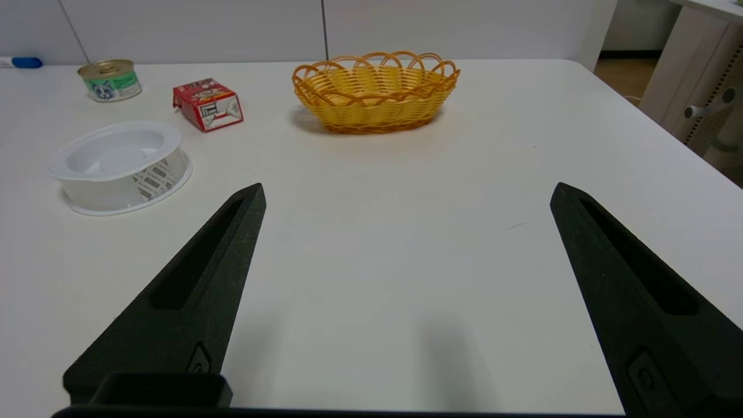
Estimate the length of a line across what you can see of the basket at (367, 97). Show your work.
Real span ≈ 16.4 cm
Opposite edges: (297, 97), (453, 88)
Apparent span = sqrt((453 - 297)^2 + (97 - 88)^2) = 156 px
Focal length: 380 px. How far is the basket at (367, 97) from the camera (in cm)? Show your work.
Distance from the camera = focal length * real span / apparent span = 380 * 16.4 / 156 = 39.9 cm
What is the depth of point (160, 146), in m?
0.36
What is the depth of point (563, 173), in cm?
34.7
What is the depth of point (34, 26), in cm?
59.1
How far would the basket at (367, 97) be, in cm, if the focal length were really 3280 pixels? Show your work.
Distance from the camera = focal length * real span / apparent span = 3280 * 16.4 / 156 = 344.8 cm
